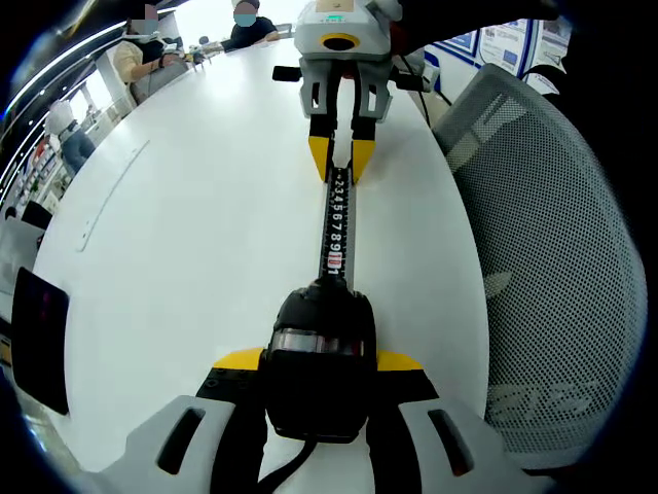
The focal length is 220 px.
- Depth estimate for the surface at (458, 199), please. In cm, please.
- Approximately 21.0 cm.
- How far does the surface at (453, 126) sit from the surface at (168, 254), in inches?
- Approximately 16.0 in.
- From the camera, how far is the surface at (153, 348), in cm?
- Approximately 14.3 cm.
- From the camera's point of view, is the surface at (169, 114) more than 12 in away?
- Yes.
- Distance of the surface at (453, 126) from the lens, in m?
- Approximately 0.236 m.
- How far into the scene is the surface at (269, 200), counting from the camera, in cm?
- Approximately 21.5 cm.
